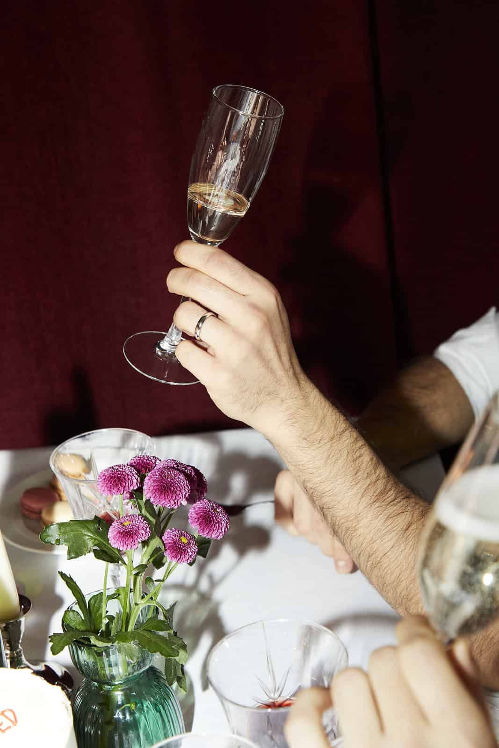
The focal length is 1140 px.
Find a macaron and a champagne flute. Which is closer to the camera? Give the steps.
Macaron: at (36, 504), depth ≈ 89.1 cm
Champagne flute: at (214, 199), depth ≈ 77.5 cm
Depths: 77.5 < 89.1
Closer: champagne flute
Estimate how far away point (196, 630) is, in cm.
76.4
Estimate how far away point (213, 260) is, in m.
0.72
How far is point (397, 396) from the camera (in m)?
1.11
